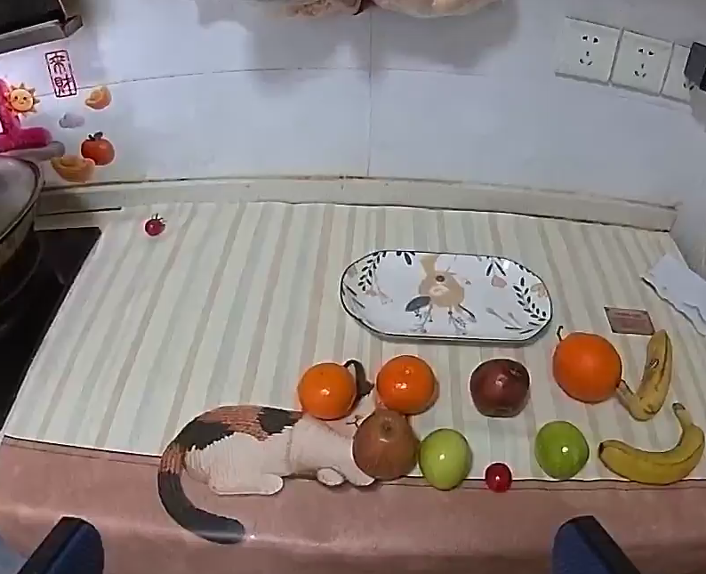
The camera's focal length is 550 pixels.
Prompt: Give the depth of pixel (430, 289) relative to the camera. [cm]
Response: About 72.4cm from the camera.

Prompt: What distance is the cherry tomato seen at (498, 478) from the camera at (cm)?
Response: Roughly 51.1cm from the viewpoint.

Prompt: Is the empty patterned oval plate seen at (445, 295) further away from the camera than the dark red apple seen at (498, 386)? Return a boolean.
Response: True

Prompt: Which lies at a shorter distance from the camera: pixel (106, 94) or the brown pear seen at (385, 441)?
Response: The brown pear seen at (385, 441), I think.

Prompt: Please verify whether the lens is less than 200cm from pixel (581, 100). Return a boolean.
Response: True

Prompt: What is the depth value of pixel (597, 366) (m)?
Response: The camera is 0.570m from pixel (597, 366).

